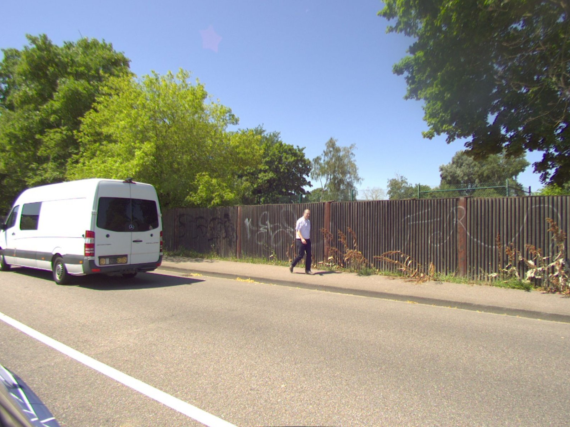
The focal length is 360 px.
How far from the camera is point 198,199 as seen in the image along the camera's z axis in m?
14.5

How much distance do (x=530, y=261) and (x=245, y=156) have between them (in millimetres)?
12837

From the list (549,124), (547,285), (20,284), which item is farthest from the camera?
(549,124)

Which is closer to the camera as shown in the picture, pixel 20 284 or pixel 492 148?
pixel 20 284

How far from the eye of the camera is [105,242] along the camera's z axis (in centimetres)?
775

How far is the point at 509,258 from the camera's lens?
809cm

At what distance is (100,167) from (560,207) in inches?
665

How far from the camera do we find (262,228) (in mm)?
12925

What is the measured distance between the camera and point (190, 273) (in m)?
11.4

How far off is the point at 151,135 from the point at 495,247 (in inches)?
484

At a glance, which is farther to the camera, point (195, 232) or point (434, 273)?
point (195, 232)

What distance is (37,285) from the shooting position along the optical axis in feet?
29.5

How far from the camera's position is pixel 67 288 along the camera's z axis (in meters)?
8.59

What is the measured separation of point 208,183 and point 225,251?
302 centimetres

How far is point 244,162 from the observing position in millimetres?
18215

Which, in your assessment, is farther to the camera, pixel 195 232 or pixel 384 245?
pixel 195 232

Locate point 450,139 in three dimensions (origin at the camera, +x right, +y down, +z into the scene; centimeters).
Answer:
(725, -313, 1521)

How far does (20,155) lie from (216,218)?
52.1ft

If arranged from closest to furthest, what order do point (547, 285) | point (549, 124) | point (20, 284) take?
point (547, 285) < point (20, 284) < point (549, 124)

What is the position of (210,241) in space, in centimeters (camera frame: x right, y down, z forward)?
(-303, 112, 1473)

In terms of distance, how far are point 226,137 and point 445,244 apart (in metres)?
10.1

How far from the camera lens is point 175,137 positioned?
56.1ft

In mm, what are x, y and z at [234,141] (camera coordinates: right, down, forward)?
(-2143, -2980, 15314)
